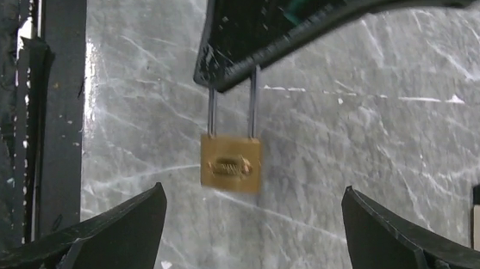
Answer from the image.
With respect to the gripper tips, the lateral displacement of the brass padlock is 11mm to the left.
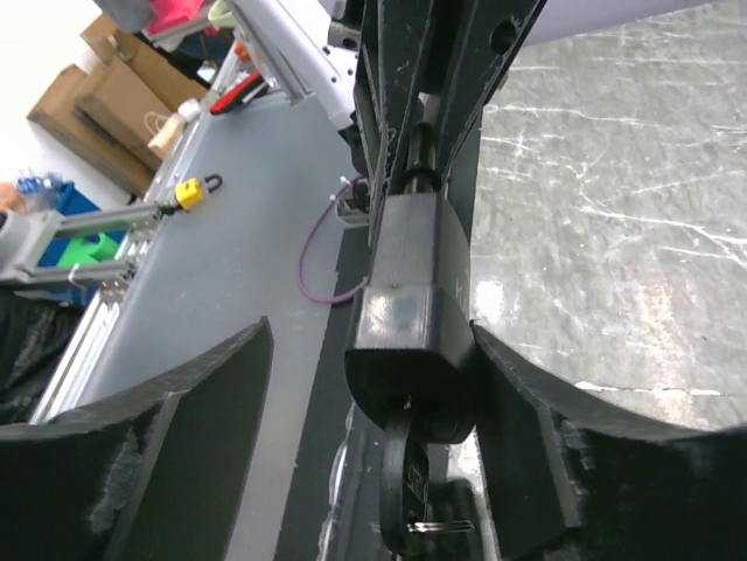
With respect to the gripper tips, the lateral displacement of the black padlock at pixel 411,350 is 12mm to the right.
